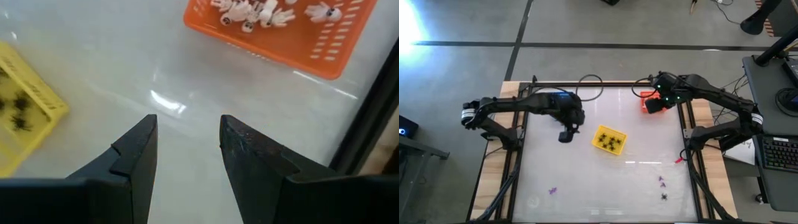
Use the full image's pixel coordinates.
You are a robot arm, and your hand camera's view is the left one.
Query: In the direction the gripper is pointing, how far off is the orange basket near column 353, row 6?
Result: 0.144 m
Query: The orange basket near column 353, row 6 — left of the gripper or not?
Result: No
